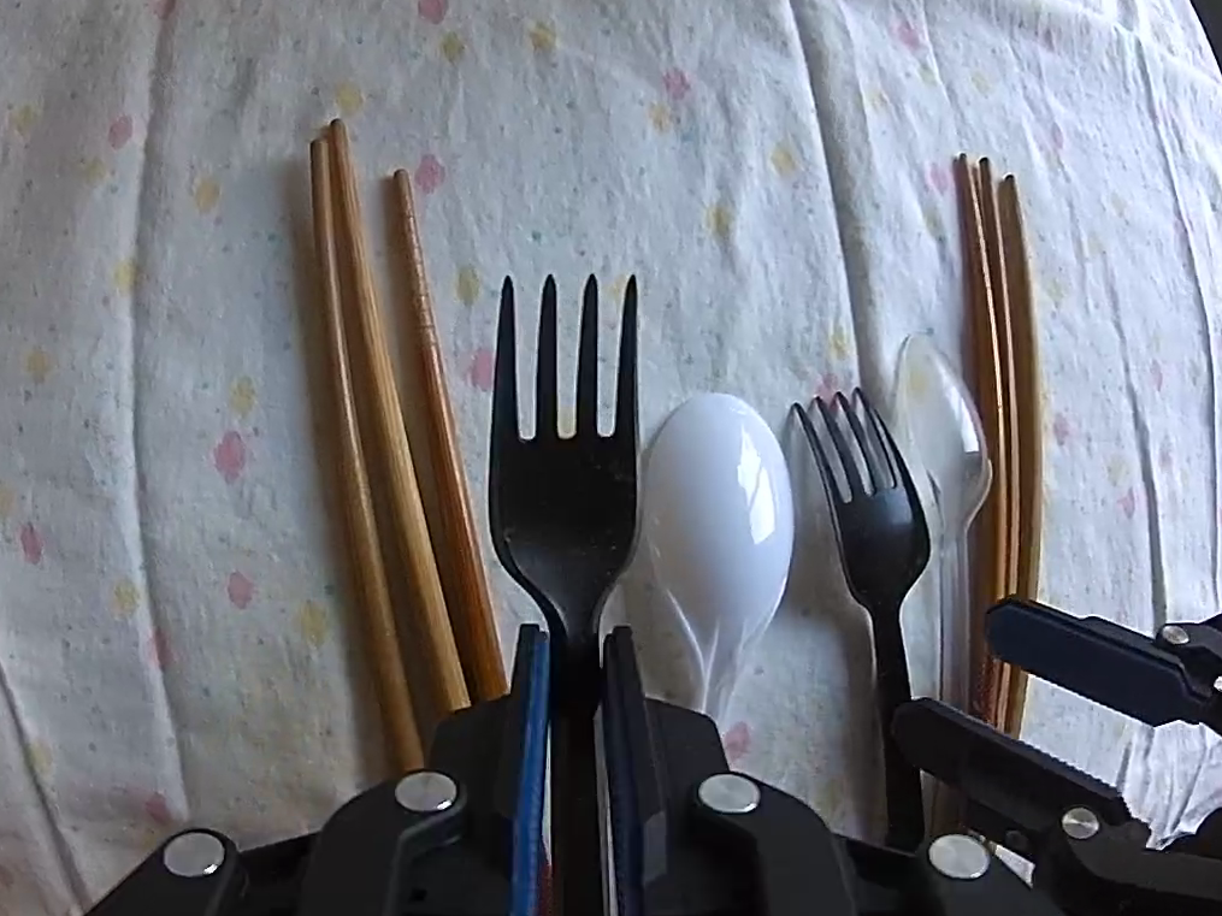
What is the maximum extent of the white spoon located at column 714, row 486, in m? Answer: 0.078 meters
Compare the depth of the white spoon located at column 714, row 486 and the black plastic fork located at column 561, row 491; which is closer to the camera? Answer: The black plastic fork
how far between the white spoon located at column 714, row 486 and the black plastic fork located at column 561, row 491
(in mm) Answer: 58 millimeters
